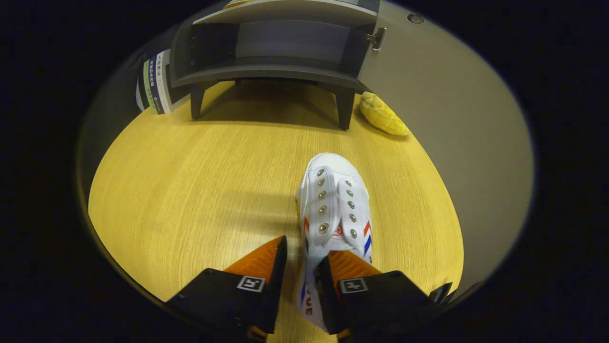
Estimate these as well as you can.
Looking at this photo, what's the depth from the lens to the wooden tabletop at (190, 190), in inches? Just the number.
6.6
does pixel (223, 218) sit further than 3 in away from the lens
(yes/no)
yes
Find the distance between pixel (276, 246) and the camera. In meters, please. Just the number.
0.121
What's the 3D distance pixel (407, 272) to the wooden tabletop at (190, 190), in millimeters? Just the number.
321
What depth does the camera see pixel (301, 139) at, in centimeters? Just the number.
24.6
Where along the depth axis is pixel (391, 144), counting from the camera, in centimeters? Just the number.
28.4
